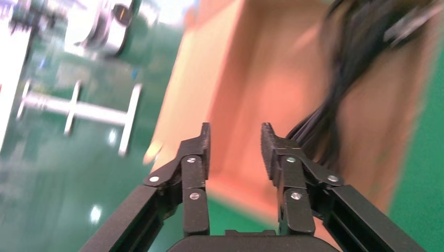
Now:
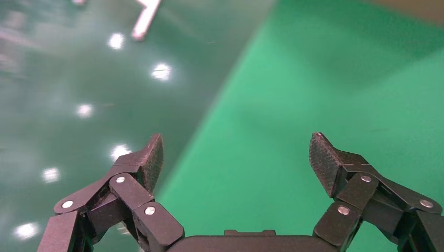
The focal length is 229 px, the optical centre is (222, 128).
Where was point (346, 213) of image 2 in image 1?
on the gripper
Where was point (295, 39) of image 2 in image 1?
[250, 221]
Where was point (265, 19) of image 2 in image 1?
[219, 197]
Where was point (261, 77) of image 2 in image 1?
out of view
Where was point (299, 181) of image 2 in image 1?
out of view
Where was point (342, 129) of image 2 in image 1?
out of view
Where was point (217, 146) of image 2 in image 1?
out of view
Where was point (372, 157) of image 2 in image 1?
out of view
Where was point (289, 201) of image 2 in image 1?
out of view
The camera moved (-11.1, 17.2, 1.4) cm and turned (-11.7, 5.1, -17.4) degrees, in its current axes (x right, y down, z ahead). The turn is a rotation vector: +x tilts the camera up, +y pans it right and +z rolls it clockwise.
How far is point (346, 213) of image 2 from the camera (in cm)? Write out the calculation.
Same point in image 1: it moves with the camera, so can't triangulate
Estimated depth ≈ 8.2 cm
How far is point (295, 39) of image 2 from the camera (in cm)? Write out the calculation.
Same point in image 1: (250, 221)
Lens distortion: small
With the camera's turn undone = (250, 221) rotated by (11.7, -5.1, 17.4) degrees = (208, 171)
Shift in y = 171 - 39 = 132 px
Pixels from centre = 171 - 128 = 43 px
Depth = (focal length * move down - pixels from centre * move ahead) / shift = (229 * 17.2 - 43 * 1.4) / 132 = (3938.8 - 60.2) / 132 = 3878.6 / 132 = 29.4 cm
